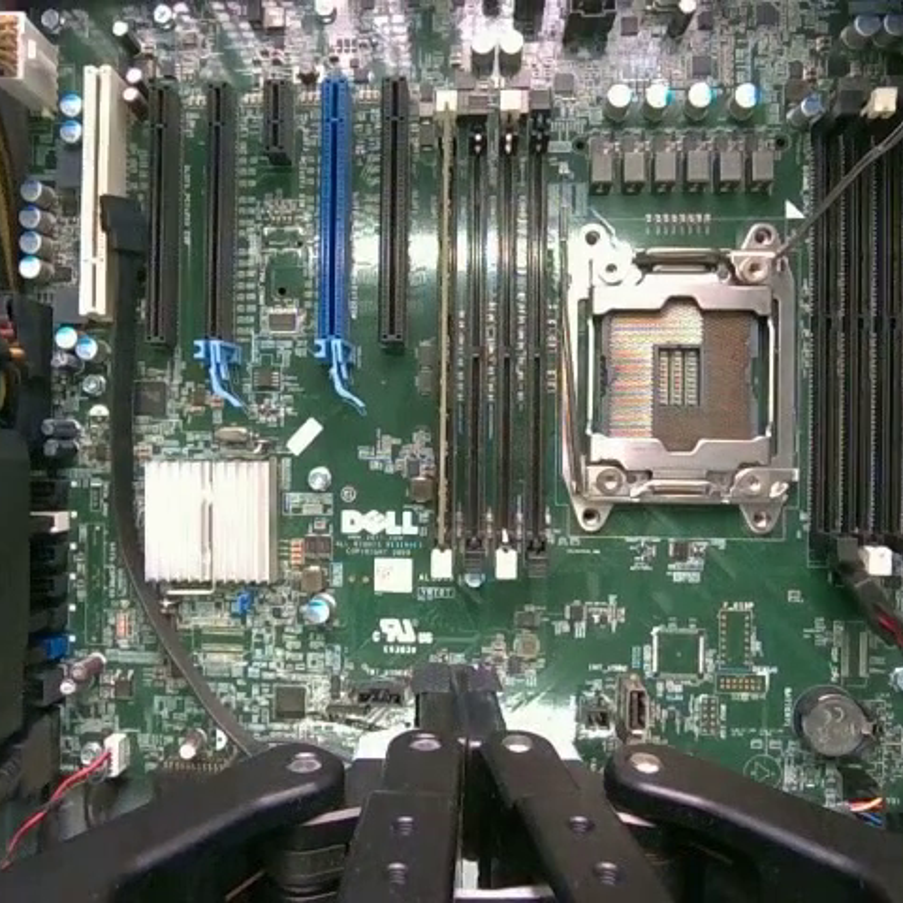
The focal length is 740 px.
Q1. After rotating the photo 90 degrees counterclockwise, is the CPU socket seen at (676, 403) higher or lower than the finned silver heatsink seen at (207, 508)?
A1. higher

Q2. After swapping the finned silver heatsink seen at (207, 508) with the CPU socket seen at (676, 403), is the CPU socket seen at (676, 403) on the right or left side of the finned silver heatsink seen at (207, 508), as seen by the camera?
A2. left

